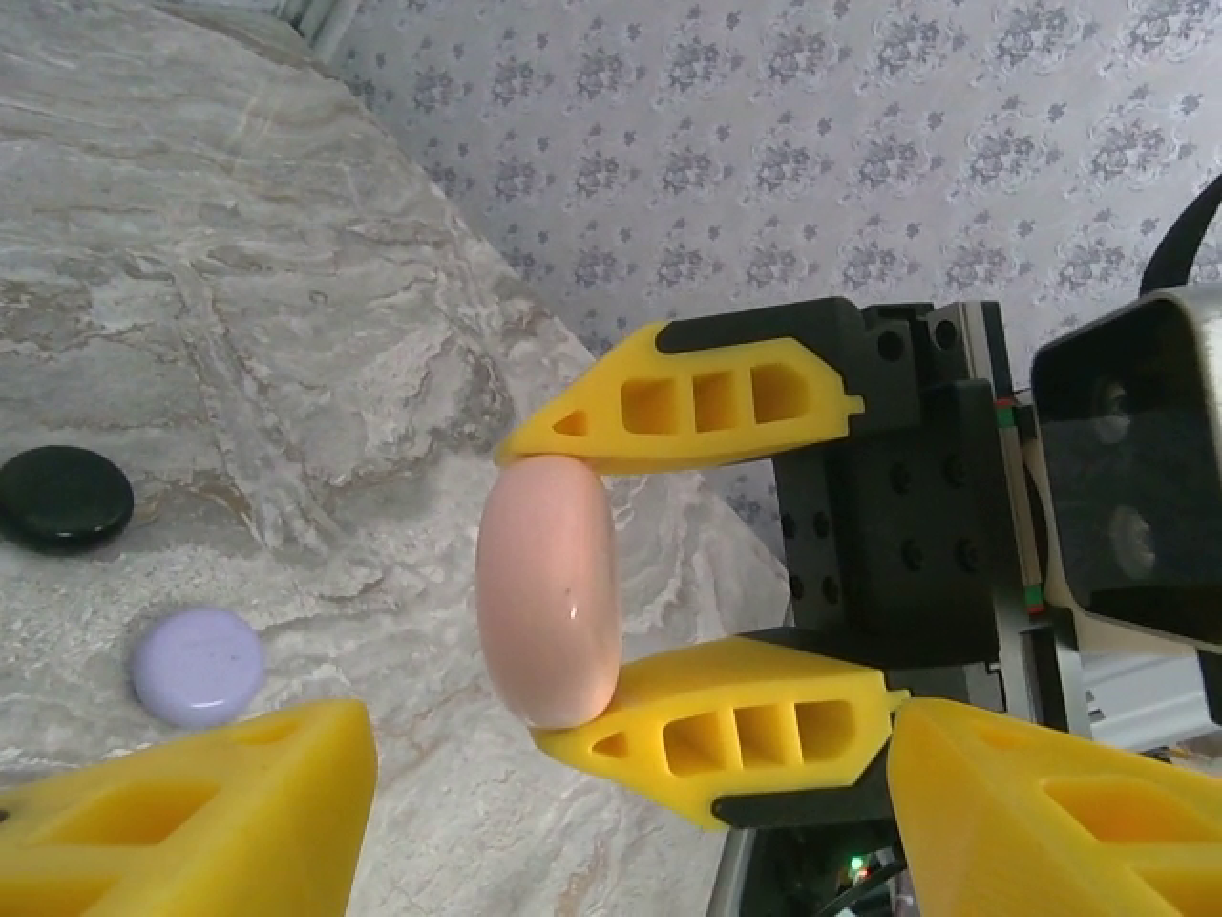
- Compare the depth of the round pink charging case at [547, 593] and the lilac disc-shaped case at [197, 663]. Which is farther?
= lilac disc-shaped case
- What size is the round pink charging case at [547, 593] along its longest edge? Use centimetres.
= 4.6
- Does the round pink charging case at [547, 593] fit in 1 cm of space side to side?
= No
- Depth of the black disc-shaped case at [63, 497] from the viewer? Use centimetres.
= 30.3
